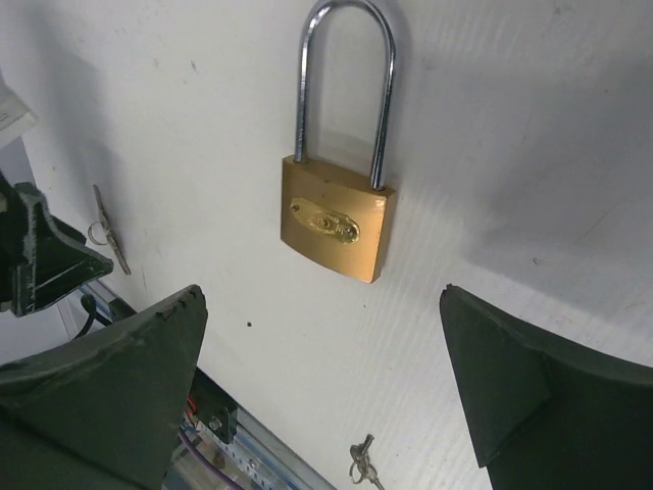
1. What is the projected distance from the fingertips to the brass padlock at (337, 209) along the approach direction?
Around 0.042 m.
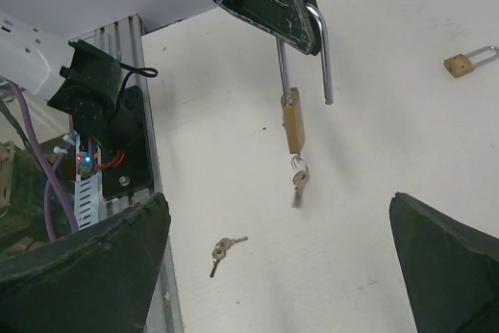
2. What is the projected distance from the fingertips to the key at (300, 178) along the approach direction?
Around 0.190 m.
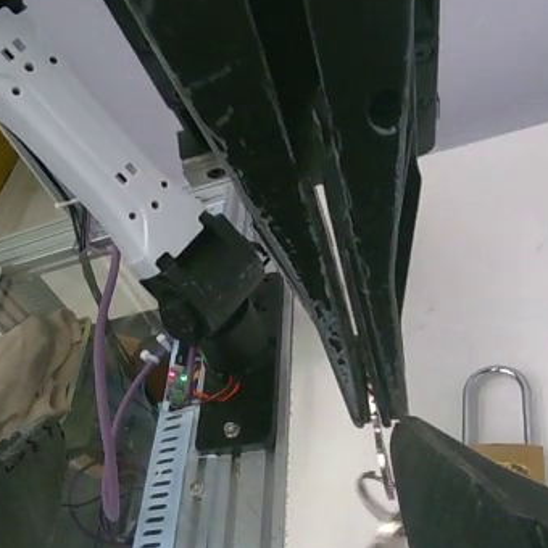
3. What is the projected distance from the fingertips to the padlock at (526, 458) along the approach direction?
Around 0.122 m.
